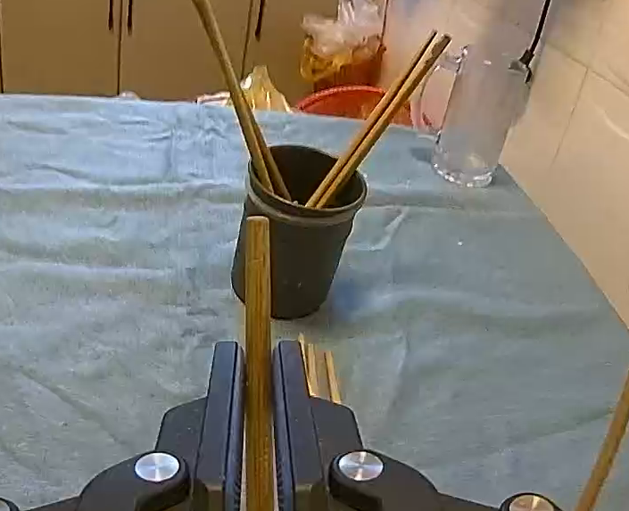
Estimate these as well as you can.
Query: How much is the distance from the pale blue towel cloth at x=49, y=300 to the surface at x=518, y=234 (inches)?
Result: 18.1 in
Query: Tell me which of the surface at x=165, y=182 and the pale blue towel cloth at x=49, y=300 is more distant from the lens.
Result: The surface at x=165, y=182
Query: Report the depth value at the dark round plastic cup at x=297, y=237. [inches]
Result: 13.9 in
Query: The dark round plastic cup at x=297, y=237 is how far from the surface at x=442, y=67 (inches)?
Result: 34.2 in
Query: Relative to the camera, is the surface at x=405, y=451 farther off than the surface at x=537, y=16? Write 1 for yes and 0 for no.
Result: 0
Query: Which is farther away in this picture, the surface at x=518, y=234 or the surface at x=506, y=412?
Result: The surface at x=518, y=234
